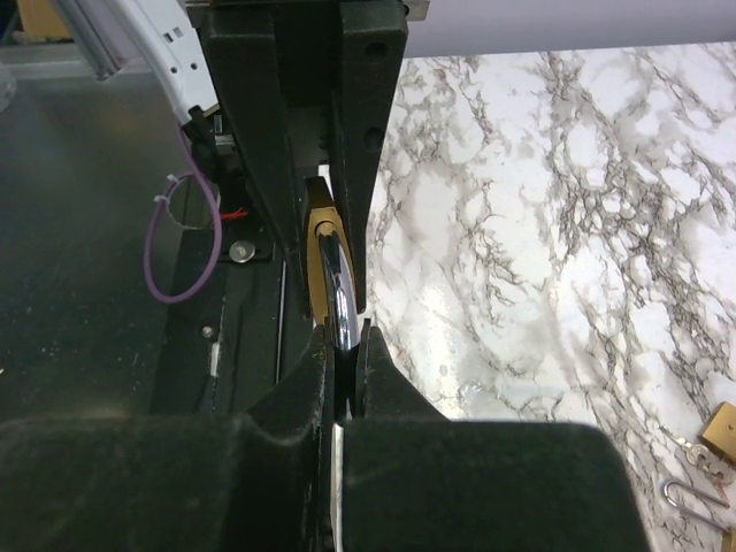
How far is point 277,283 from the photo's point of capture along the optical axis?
0.51 metres

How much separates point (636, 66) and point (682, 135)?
0.14 m

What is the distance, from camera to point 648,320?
0.47 meters

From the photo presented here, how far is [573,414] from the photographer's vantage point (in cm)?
43.2

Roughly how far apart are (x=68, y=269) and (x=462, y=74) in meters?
0.59

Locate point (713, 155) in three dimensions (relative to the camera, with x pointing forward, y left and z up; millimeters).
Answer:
(574, -441, 158)

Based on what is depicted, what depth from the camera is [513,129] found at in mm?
608

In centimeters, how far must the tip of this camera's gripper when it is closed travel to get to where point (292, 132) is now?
8.5

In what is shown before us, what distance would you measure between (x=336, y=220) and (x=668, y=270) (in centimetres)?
48.1

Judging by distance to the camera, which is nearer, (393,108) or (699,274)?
(699,274)

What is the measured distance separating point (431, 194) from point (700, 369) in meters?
0.34

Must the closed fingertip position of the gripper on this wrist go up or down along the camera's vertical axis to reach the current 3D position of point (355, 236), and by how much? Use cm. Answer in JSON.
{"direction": "up", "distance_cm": 3.7}

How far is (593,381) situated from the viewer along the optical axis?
0.45 meters

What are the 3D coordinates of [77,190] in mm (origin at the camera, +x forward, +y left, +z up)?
(588, 386, 116)

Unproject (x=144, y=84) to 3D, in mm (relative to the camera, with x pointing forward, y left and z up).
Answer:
(681, 346, 296)

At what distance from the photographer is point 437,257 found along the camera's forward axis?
0.52m

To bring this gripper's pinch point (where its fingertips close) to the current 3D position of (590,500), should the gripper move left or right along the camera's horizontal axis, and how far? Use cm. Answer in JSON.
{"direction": "right", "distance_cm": 2.1}

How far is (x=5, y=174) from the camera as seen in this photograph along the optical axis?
606 mm

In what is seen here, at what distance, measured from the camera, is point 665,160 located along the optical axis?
0.57 meters

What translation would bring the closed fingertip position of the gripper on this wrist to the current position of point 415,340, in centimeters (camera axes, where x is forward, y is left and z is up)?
(32.4, -5.3, -4.6)

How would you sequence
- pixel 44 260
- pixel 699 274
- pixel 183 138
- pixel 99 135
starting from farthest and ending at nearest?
pixel 99 135 > pixel 44 260 > pixel 699 274 > pixel 183 138

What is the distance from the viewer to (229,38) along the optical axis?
0.13 metres

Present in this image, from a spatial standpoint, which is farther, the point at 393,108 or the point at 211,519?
the point at 393,108

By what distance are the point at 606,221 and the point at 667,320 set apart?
13.2cm

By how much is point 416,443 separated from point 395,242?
503 mm

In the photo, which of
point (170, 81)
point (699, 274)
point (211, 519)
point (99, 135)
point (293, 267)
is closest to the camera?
point (211, 519)

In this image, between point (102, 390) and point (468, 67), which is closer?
point (102, 390)
